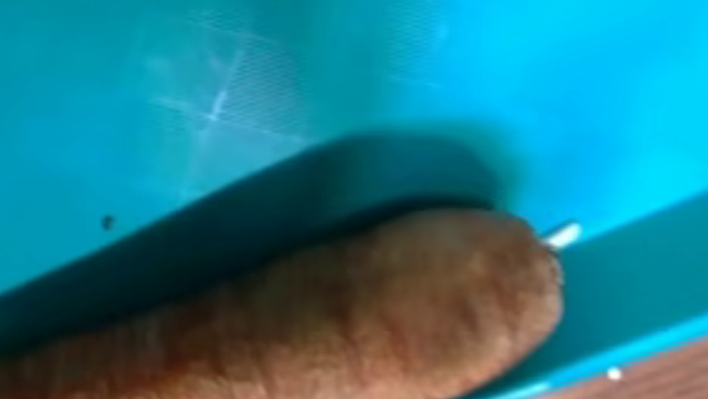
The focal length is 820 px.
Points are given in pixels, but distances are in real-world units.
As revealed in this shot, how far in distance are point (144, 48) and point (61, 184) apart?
0.024 m

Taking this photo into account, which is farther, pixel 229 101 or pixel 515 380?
pixel 515 380

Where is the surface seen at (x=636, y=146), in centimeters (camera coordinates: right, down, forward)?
(4.0, -0.8, 13.0)

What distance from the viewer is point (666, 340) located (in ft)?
0.439

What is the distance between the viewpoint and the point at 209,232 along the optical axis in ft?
0.396

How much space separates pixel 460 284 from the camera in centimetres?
10.9

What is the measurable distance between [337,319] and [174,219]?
0.029 m

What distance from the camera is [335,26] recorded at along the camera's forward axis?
0.107 metres

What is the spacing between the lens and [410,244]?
111mm

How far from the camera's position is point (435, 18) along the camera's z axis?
109 millimetres

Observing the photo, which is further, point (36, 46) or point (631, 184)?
point (631, 184)

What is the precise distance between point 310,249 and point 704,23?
0.060 m

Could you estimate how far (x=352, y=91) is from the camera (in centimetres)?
11.3

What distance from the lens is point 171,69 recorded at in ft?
0.342

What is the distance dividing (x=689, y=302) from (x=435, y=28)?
0.059 metres

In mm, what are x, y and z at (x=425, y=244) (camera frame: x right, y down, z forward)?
(9, 6, 111)

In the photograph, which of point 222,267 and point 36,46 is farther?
point 222,267

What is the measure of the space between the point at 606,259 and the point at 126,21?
0.083 m

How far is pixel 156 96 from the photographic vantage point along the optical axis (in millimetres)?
106

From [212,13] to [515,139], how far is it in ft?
0.158

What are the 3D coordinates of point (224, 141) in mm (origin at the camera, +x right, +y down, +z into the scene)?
(-18, -8, 112)
